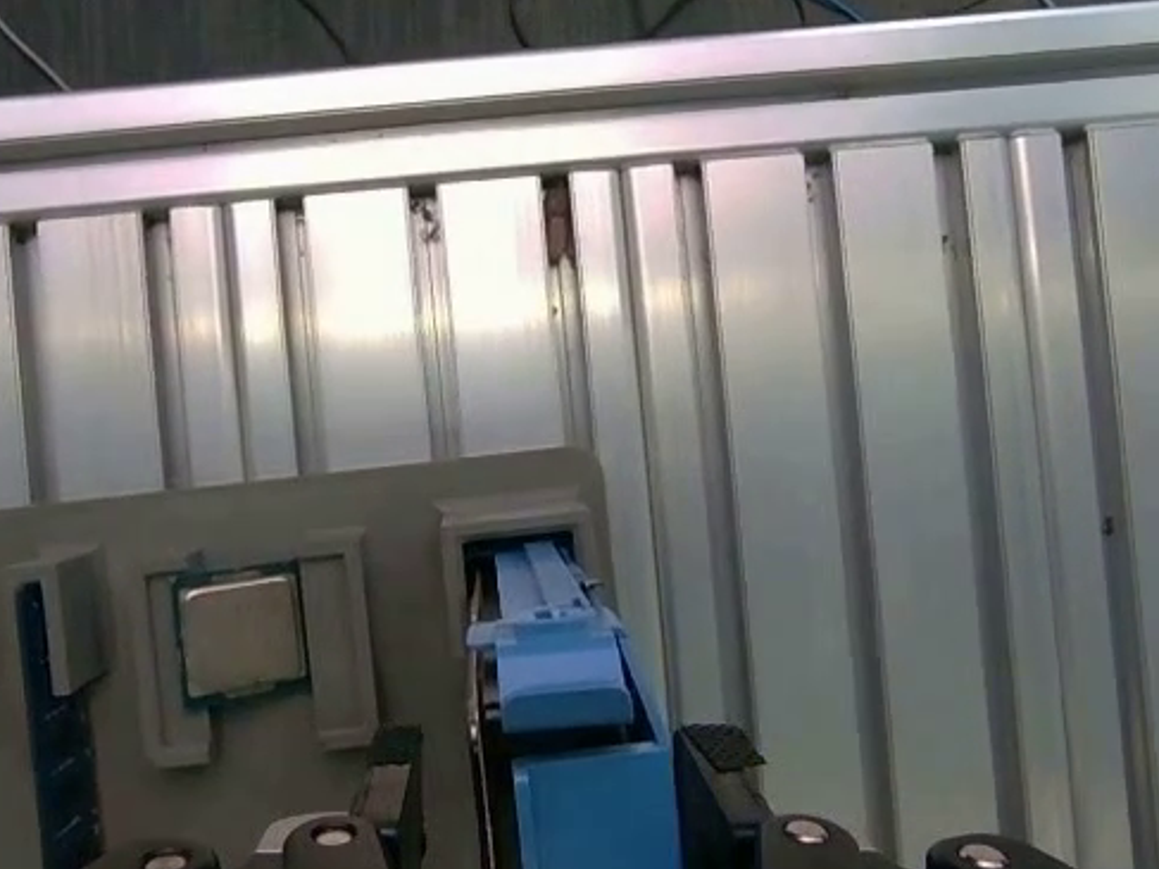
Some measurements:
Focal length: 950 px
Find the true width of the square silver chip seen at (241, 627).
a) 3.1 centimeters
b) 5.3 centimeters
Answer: a
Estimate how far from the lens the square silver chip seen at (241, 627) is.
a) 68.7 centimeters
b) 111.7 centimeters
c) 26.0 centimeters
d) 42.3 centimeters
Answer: c
